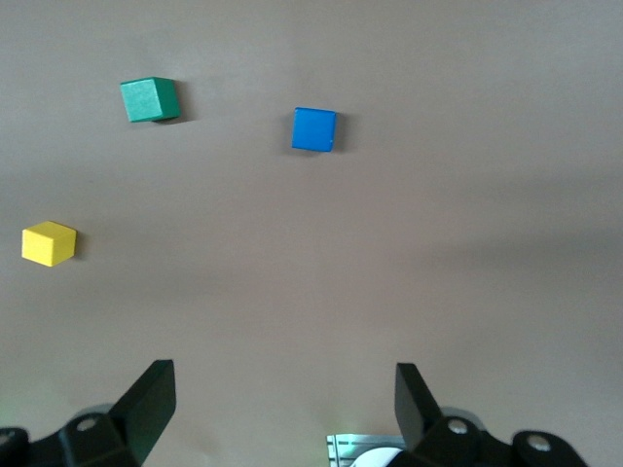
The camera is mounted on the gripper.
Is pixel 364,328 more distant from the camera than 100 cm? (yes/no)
no
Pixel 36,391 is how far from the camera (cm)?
72.8 cm
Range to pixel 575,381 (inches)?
22.7 in
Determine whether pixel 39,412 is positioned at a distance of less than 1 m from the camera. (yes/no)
yes
